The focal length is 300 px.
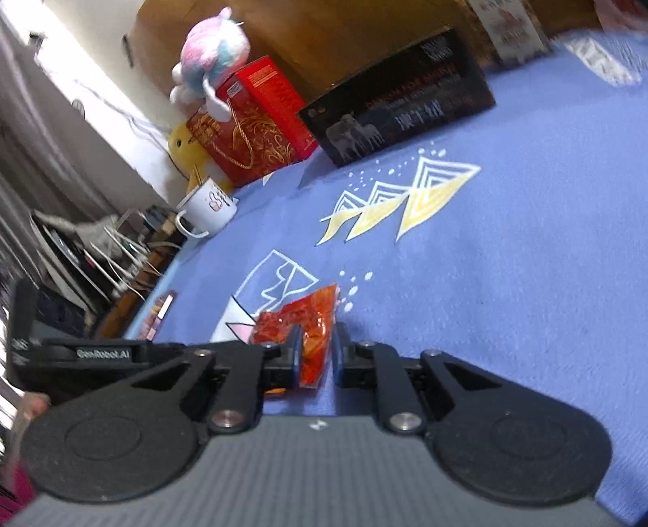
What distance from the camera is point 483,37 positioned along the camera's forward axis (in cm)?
24.7

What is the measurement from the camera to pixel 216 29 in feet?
1.24

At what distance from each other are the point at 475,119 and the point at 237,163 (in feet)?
1.48

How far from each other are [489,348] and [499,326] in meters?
0.01

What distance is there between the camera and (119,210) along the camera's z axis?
951mm

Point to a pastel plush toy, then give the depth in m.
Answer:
(213, 49), 0.376 m

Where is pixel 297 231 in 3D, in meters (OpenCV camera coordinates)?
(-0.019, -0.029, 0.289)

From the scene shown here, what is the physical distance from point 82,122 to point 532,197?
1001 mm

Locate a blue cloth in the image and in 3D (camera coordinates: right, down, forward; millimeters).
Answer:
(527, 284), at (90, 10, 106)

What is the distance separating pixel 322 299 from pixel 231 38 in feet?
1.56

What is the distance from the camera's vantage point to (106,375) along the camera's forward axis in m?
0.14

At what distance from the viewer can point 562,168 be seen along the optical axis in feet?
0.40

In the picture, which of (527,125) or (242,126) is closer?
(527,125)

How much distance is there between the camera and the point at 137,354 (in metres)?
0.15

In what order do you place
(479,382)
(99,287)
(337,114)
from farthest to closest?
1. (99,287)
2. (337,114)
3. (479,382)

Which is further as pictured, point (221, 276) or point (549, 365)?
point (221, 276)

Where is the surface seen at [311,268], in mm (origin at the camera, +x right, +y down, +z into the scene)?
(-4, 6, 228)

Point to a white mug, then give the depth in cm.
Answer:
(211, 205), 49.5 cm

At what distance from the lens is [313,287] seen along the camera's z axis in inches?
8.28

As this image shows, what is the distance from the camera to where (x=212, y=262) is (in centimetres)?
41.4

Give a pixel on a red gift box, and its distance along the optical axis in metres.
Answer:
(251, 122), 0.468 metres
